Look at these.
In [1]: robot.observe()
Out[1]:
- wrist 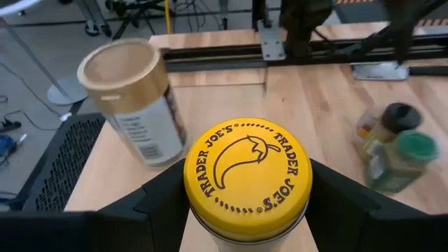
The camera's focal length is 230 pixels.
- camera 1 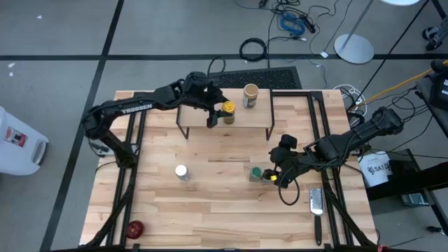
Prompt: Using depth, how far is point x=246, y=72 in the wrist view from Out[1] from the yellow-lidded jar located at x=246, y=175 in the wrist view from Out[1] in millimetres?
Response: About 494mm apart.

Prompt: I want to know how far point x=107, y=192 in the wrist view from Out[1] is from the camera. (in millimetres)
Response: I'd estimate 217mm.

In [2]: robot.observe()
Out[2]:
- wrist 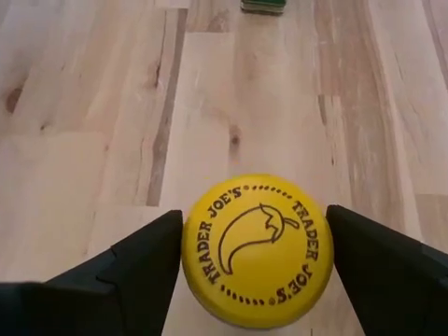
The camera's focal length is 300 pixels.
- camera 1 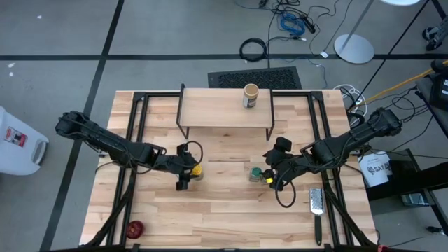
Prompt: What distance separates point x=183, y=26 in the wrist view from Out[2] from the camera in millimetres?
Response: 280mm, roughly.

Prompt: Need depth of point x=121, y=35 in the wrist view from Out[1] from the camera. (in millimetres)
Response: 2263mm, roughly.

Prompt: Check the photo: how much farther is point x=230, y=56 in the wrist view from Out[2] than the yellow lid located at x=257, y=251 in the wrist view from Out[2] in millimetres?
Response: That's about 174mm.

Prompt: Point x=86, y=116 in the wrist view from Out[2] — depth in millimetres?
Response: Looks like 243mm.

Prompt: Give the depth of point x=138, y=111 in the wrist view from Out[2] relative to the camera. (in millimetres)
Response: It's roughly 243mm from the lens.

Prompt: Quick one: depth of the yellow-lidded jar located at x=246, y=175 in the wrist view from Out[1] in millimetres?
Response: Depth: 80mm.

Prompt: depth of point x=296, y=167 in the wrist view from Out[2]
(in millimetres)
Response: Estimated at 220mm.

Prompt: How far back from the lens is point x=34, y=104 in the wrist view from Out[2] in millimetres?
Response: 249mm or so.

